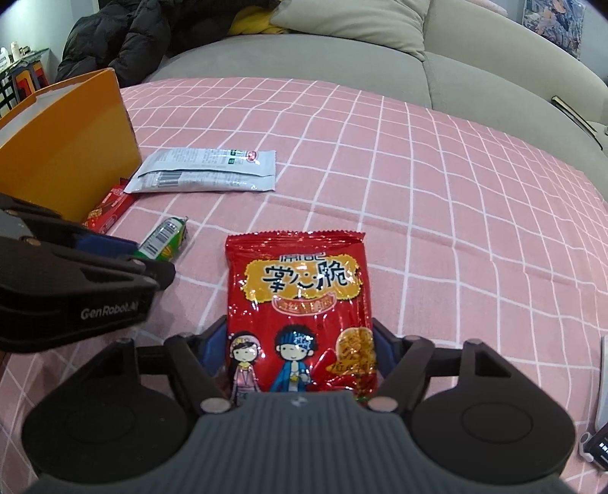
Seen from the camera, point x=200, y=186 lies at a depth of 22.5 centimeters.
Looking through the camera, point x=239, y=176 is about 23.4 centimeters away.
The camera's distance to point x=397, y=23 comes out to 56.7 centimeters.
